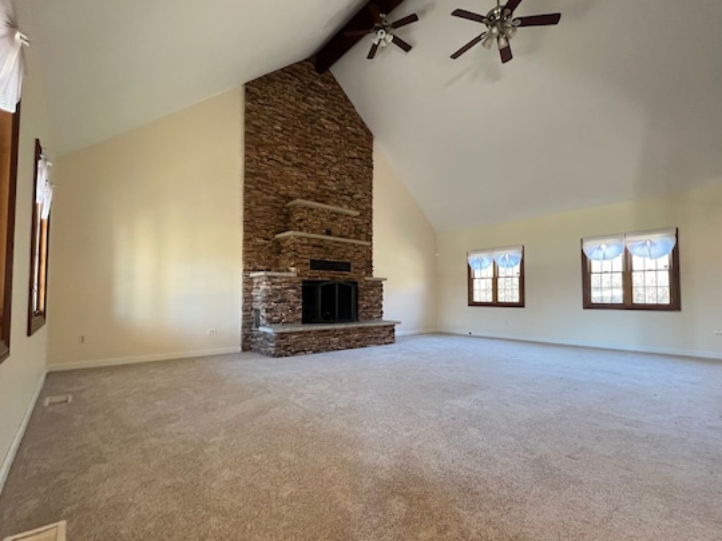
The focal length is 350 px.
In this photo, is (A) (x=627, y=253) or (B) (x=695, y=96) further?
(A) (x=627, y=253)

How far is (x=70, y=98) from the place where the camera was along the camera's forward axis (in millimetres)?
3521

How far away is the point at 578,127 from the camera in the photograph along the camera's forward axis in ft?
18.1

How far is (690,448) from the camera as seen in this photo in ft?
7.22

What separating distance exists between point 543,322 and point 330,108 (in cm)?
632

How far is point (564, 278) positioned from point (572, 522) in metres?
6.43

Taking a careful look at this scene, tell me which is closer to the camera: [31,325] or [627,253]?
[31,325]

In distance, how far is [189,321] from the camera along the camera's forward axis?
18.2 ft

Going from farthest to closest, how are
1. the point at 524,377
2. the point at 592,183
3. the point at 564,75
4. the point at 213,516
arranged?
the point at 592,183, the point at 564,75, the point at 524,377, the point at 213,516

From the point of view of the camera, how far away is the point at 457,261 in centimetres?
885

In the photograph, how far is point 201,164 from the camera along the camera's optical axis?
229 inches

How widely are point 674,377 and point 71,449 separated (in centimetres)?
588

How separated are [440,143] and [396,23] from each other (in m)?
2.69

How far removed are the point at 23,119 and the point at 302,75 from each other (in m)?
5.59

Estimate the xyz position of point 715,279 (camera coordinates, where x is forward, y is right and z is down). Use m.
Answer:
(5.39, 5.49, 0.15)

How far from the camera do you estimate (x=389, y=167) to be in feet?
27.8

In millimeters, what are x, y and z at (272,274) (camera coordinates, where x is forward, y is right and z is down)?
(5924, -1493, 78)

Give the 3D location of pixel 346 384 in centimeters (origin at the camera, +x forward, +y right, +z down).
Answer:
(378, -15, 124)

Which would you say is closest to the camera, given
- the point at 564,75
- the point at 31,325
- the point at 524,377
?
the point at 31,325

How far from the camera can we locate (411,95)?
6659 millimetres

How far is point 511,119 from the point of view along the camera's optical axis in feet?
19.4

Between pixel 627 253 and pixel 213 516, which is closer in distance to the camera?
pixel 213 516

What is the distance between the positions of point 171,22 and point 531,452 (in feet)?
15.0
